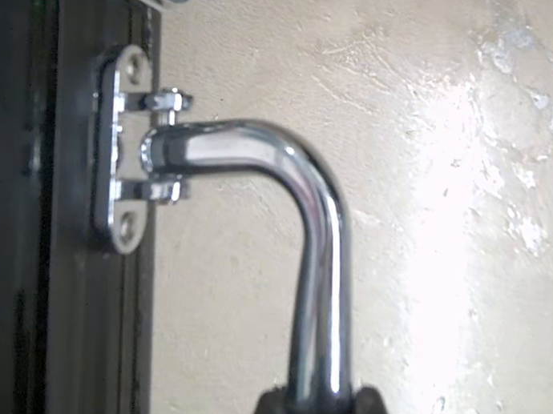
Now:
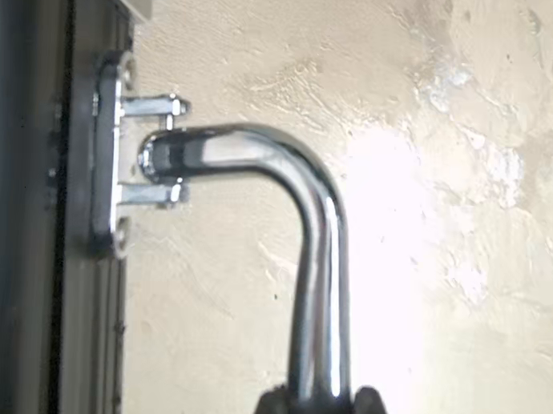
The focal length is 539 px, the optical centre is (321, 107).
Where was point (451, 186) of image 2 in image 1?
[513, 145]
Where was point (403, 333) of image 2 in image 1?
[465, 279]
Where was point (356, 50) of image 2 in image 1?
[421, 14]
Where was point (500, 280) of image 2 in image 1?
out of view
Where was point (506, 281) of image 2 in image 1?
out of view
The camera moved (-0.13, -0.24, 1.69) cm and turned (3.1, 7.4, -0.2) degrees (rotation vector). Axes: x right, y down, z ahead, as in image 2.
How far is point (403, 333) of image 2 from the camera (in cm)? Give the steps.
Same point in image 1: (465, 279)
Lens distortion: small, but non-square pixels can throw off triangulation
Estimated depth ≈ 20.1 cm
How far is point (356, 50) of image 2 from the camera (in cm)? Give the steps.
Same point in image 1: (421, 14)
Lens distortion: small, but non-square pixels can throw off triangulation
Estimated depth ≈ 21.0 cm
